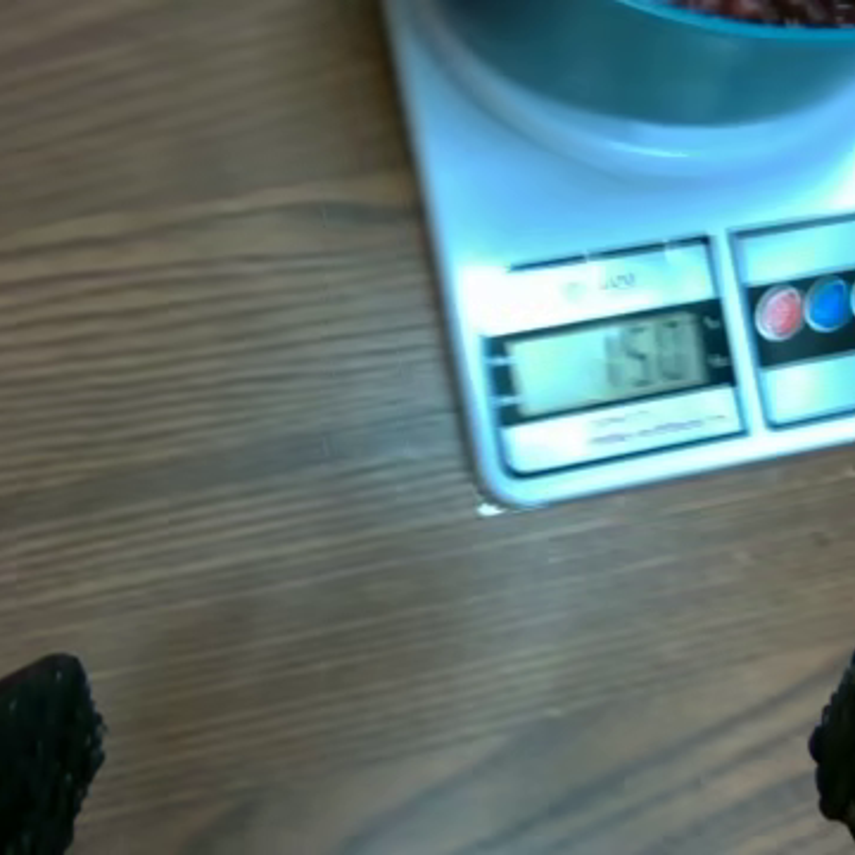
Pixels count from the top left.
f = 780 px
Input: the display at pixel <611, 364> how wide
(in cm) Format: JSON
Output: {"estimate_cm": 2.0}
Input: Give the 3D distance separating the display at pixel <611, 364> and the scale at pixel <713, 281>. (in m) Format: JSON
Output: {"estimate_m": 0.037}
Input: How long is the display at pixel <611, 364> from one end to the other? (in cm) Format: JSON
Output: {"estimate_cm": 5.3}
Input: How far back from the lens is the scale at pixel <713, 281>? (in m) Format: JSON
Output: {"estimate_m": 0.211}
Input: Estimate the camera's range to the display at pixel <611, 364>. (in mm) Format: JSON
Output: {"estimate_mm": 207}
